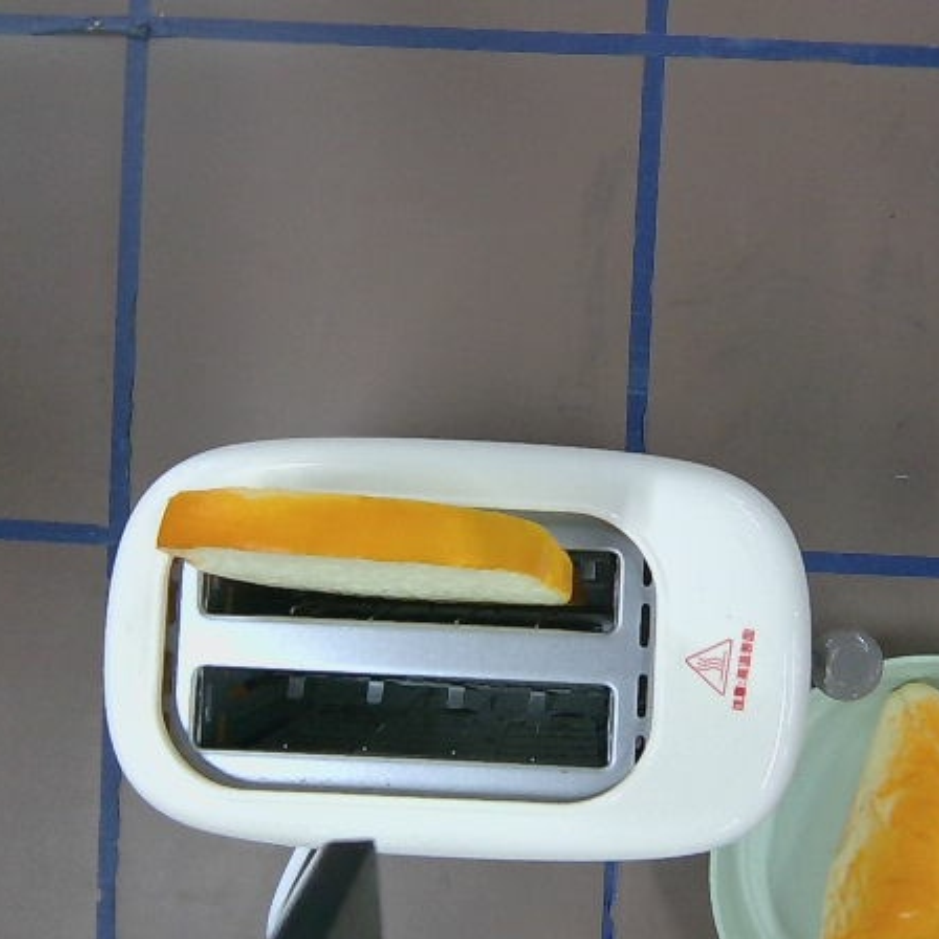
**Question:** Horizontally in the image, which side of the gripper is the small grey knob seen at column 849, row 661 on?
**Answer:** right

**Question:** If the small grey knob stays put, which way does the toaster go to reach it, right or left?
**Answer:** right

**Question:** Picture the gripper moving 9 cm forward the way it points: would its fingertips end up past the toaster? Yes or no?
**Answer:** no

